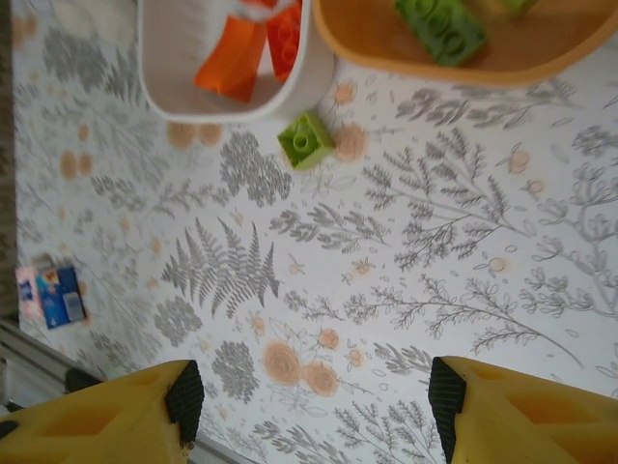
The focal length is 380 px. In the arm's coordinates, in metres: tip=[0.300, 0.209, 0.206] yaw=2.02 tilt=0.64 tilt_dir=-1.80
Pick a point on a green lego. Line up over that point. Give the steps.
Green lego: at (305, 140)
Where the gripper would land: (455, 267)
Offset right in the image ≈ -0.109 m
Offset up in the image ≈ 0.096 m
Image right, in the arm's axes = (cos(yaw), sin(yaw)) = (cos(2.02), sin(2.02)) = (-0.434, 0.901)
Image up, in the arm's axes = (-sin(yaw), cos(yaw)) = (-0.901, -0.434)
Move = offset right × image right + offset up × image up = -0.109 × (-0.434, 0.901) + 0.096 × (-0.901, -0.434) = (-0.039, -0.140) m
Target = tip + move = (0.300, 0.209) + (-0.039, -0.140) = (0.261, 0.069) m
Distance to move = √((-0.039)² + (-0.140)²) = 0.145 m
Lined up before the move (within 0.02 m)? 0.145 ≥ 0.02, so no
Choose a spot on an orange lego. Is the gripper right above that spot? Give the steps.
Orange lego: at (228, 72)
Where the gripper would land: (455, 267)
Offset right in the image ≈ -0.173 m
Offset up in the image ≈ 0.157 m
Image right, in the arm's axes = (cos(yaw), sin(yaw)) = (cos(2.02), sin(2.02)) = (-0.434, 0.901)
Image up, in the arm's axes = (-sin(yaw), cos(yaw)) = (-0.901, -0.434)
Move = offset right × image right + offset up × image up = -0.173 × (-0.434, 0.901) + 0.157 × (-0.901, -0.434) = (-0.066, -0.224) m
Target = tip + move = (0.300, 0.209) + (-0.066, -0.224) = (0.234, -0.015) m
Distance to move = √((-0.066)² + (-0.224)²) = 0.234 m
Lined up (within 0.02 m)? 0.234 ≥ 0.02, so no
